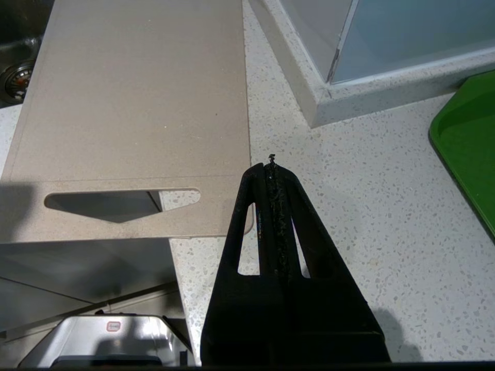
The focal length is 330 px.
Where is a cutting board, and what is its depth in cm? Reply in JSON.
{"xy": [132, 114], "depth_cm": 37.8}
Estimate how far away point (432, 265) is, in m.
0.31
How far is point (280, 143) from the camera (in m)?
0.36
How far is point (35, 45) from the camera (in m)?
0.69
